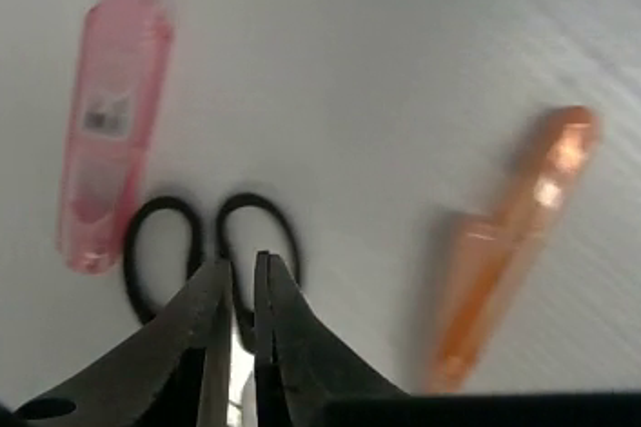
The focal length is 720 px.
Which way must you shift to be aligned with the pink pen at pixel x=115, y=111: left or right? left
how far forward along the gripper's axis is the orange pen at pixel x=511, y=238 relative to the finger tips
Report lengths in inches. about 1.4 in
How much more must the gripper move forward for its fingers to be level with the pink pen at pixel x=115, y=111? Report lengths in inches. about 3.1 in
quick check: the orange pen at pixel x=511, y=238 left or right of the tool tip right
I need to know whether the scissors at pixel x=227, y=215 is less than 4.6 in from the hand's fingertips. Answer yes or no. yes
